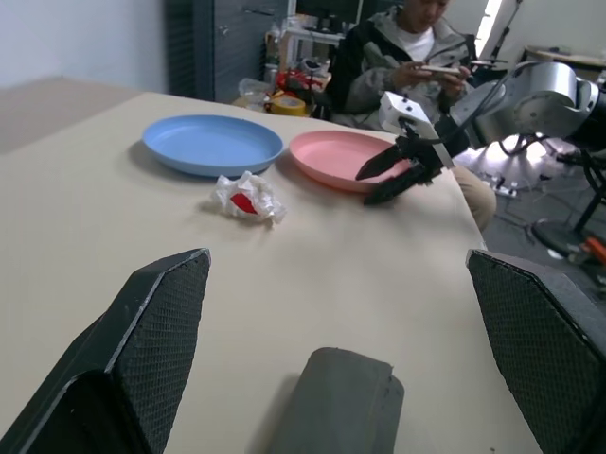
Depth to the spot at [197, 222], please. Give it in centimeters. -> 38.8 centimeters
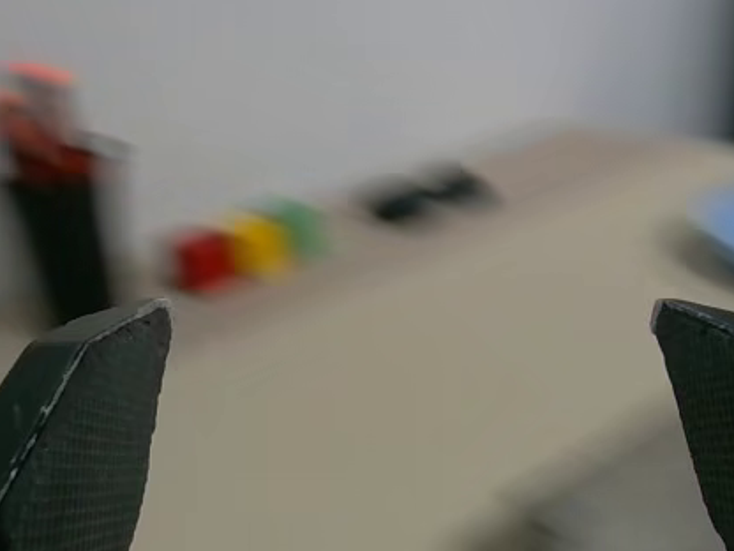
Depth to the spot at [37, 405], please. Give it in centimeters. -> 6.7 centimeters
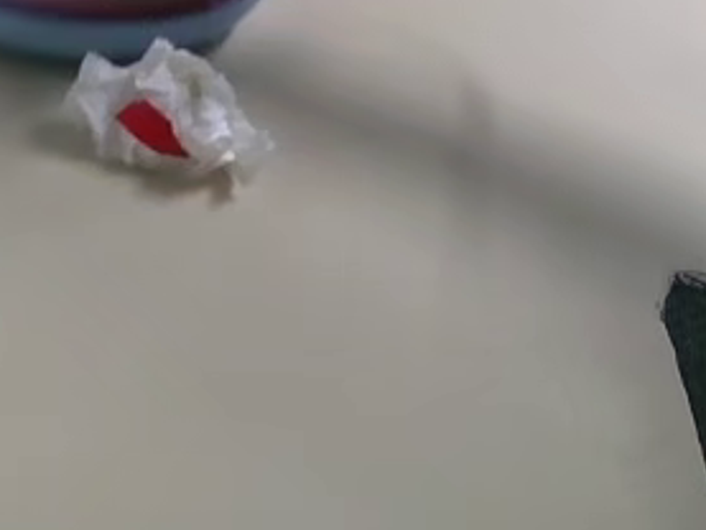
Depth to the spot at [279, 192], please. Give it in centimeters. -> 39.0 centimeters
